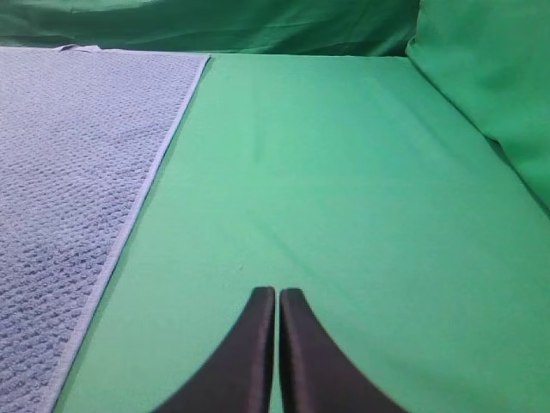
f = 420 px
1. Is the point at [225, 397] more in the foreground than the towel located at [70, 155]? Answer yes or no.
yes
